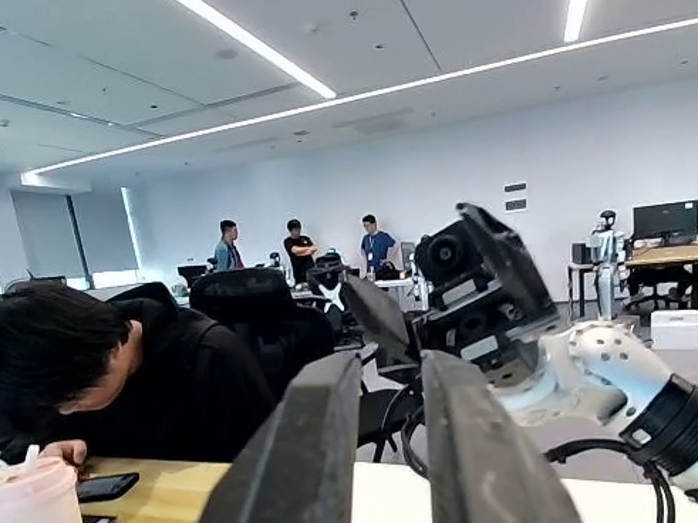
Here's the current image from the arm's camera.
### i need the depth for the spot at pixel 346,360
0.087m

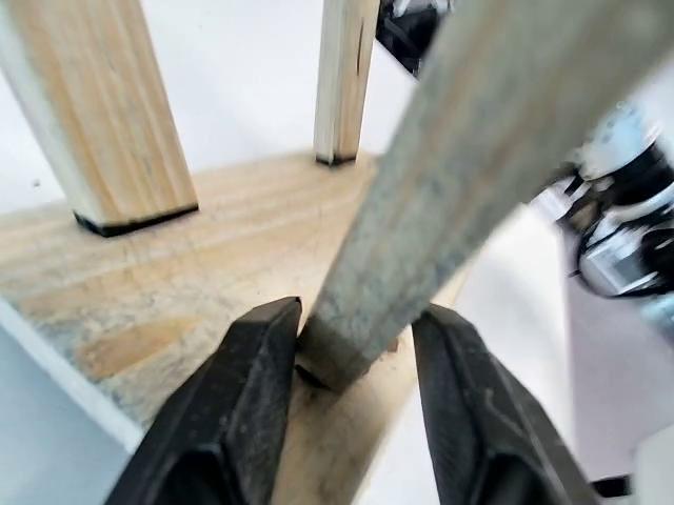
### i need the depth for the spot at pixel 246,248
0.126m

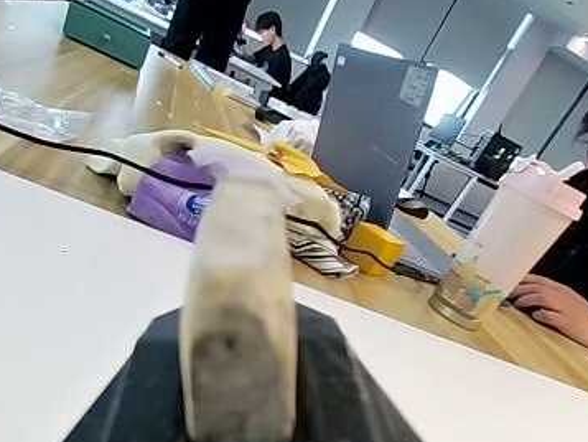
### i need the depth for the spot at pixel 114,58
1.067m

